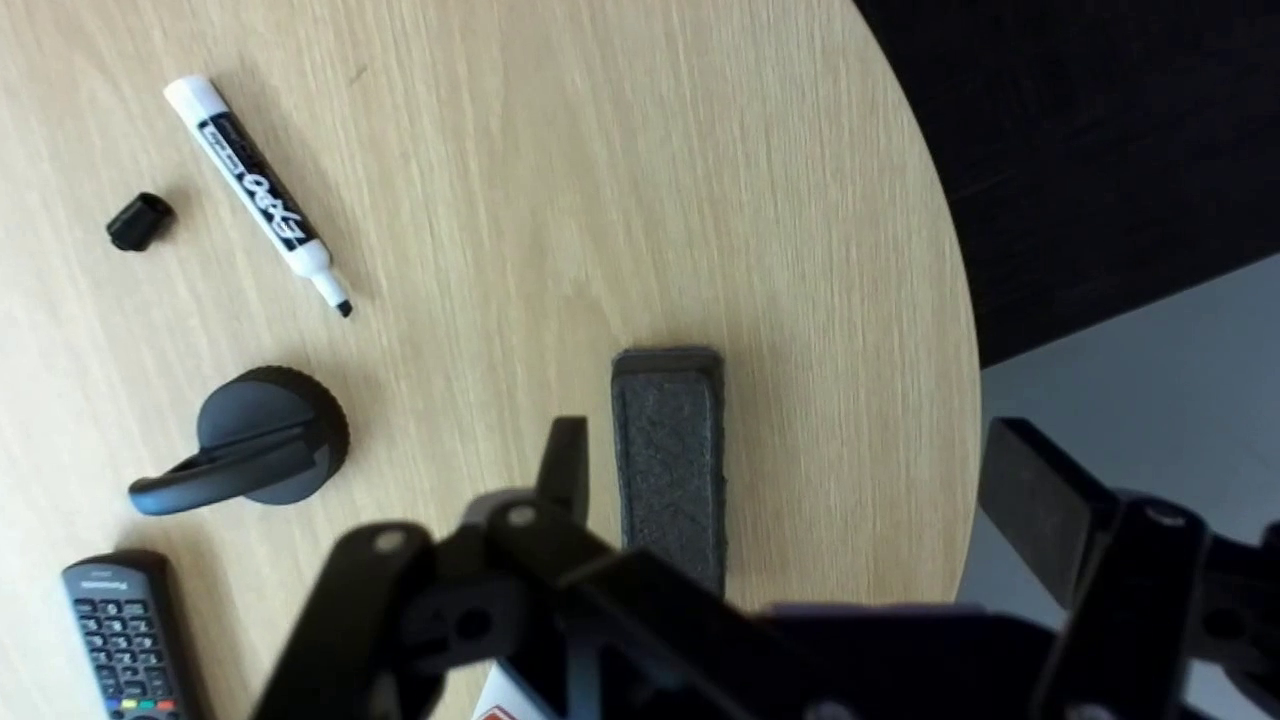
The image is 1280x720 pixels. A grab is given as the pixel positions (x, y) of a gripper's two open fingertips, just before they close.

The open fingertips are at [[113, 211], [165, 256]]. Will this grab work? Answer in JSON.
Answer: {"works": true}

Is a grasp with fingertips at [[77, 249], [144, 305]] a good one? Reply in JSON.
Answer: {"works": false, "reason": "misses"}

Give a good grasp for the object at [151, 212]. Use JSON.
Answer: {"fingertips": [[112, 193], [182, 250]]}

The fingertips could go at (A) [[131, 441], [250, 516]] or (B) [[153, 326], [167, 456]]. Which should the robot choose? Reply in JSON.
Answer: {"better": "A", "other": "finger_hits_object"}

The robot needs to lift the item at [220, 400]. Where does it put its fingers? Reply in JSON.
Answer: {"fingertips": [[163, 411], [337, 501]]}

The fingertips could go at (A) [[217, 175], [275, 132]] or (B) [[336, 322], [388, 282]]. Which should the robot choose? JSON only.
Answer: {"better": "A", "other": "off_balance"}

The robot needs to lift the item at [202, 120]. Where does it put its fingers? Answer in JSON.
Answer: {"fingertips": [[249, 221], [310, 180]]}

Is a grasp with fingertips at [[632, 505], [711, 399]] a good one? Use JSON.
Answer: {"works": false, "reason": "finger_hits_object"}

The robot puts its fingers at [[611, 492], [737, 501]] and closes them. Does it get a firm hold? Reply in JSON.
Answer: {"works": true}

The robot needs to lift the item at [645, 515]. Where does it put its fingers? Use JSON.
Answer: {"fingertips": [[600, 453], [742, 454]]}

